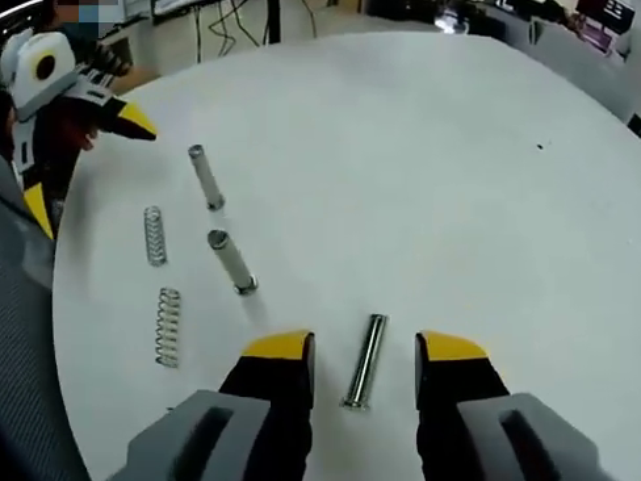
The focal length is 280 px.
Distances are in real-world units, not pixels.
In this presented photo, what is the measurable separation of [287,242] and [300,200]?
43 mm

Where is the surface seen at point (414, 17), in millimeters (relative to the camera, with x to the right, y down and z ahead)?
(1374, -3482, 3137)

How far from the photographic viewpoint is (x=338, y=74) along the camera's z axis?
379 mm

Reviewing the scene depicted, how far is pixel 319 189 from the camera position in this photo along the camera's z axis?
0.234m

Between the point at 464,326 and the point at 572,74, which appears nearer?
the point at 464,326

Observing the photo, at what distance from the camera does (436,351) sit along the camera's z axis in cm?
8.7

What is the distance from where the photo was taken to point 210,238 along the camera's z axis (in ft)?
0.451

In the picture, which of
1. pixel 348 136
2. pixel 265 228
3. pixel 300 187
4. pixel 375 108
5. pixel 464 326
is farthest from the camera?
pixel 375 108

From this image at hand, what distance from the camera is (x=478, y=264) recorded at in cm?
18.5

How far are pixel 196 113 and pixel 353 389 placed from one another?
0.362 meters

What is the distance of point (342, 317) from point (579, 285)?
0.211m

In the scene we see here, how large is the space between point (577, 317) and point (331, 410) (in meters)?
0.203

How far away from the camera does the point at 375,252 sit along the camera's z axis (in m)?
0.196

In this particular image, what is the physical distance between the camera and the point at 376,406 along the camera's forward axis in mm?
136

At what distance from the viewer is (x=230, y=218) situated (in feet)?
0.715

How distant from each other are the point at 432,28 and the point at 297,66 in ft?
13.578

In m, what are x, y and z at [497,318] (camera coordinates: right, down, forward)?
(0.120, 0.058, 0.159)

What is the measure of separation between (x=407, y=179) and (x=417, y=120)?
0.115 meters

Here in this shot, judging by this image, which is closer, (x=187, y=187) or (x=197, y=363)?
(x=197, y=363)

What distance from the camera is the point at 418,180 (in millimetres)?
238

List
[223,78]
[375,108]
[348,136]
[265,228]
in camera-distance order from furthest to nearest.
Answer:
[223,78] > [375,108] > [348,136] > [265,228]

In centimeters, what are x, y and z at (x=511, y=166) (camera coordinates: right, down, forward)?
(21.5, -8.1, 25.2)

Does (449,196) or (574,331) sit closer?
(574,331)
